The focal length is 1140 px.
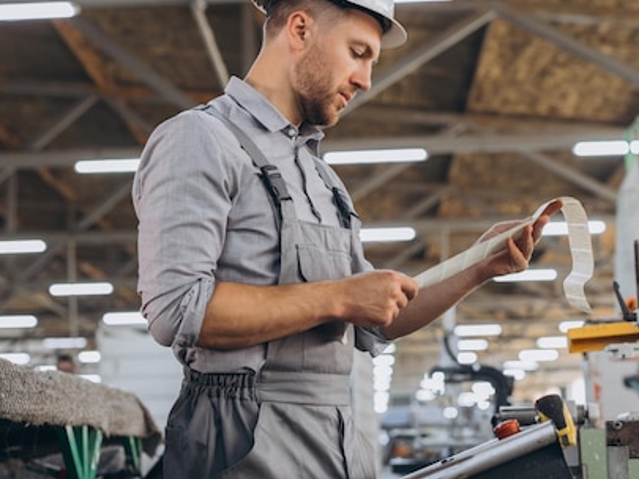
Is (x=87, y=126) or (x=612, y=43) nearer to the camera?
(x=612, y=43)

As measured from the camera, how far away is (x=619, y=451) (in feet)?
6.85

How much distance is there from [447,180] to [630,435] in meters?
12.2

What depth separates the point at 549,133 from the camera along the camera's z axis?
35.7ft

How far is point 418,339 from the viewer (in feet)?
85.3

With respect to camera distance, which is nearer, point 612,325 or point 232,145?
point 232,145

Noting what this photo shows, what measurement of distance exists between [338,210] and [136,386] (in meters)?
7.53

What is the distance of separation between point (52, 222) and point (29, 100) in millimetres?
4521

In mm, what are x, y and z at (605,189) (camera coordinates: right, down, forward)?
(2868, -500, 11526)

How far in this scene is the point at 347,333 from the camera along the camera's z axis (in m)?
2.07

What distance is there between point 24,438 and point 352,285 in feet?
6.83

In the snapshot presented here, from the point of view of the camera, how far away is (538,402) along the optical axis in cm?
236

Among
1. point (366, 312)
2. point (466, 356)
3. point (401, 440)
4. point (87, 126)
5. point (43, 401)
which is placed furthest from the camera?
point (466, 356)

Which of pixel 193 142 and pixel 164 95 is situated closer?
pixel 193 142

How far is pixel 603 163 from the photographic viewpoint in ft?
43.9

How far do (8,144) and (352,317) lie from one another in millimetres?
11760

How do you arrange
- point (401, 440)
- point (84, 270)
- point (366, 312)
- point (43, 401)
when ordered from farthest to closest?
point (84, 270) > point (401, 440) > point (43, 401) > point (366, 312)

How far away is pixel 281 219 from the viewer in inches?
76.1

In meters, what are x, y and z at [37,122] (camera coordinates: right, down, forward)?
(-3.11, -1.29, 12.49)

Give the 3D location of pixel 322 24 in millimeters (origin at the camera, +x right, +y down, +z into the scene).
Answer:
(6, -389, 2055)

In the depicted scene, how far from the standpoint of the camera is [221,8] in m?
9.69

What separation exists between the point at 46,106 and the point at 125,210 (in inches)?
160

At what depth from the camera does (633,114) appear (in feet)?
37.8
